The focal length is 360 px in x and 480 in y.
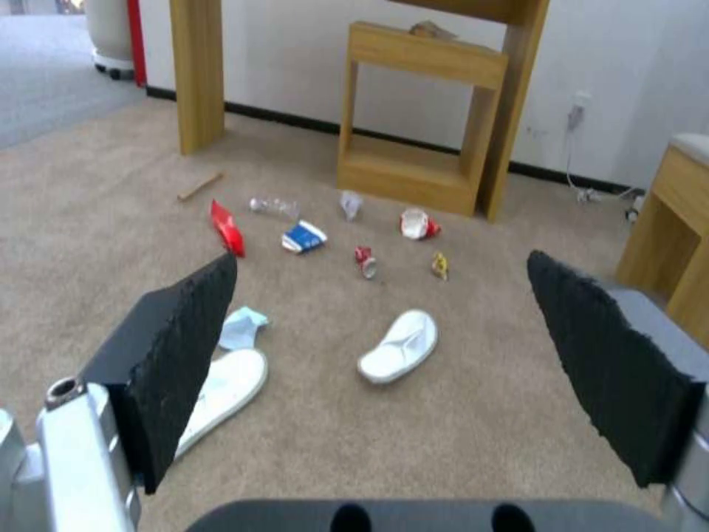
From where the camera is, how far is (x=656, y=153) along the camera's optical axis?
1889 millimetres

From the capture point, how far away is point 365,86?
1.954 m

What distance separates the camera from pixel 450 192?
1448mm

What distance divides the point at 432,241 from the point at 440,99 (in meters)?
0.915

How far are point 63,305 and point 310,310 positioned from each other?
0.567 m

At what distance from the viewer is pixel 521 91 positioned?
1.285 m

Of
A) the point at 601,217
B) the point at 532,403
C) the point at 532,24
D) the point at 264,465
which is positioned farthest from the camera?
the point at 601,217

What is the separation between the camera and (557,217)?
5.361 ft

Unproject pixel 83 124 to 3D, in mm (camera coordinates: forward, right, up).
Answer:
(1624, -1267, 490)

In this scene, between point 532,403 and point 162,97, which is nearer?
point 532,403

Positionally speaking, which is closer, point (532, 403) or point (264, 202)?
point (532, 403)

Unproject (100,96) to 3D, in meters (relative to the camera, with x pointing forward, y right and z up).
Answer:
(1.970, -1.436, 0.713)

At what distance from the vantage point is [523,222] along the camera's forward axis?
1.535m

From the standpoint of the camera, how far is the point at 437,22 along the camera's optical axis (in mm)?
1810

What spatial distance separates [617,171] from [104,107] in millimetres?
2794

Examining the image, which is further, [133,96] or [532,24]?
[133,96]

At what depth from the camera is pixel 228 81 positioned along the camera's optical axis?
202.6 cm

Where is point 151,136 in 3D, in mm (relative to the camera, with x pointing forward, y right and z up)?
(1648, -956, 453)

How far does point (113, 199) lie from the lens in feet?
3.866

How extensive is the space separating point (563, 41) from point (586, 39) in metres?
0.104

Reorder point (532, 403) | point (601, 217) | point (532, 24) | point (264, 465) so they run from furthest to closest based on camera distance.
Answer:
point (601, 217) > point (532, 24) > point (532, 403) > point (264, 465)

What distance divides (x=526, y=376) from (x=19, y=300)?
1.190 metres

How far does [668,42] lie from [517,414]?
6.046 feet
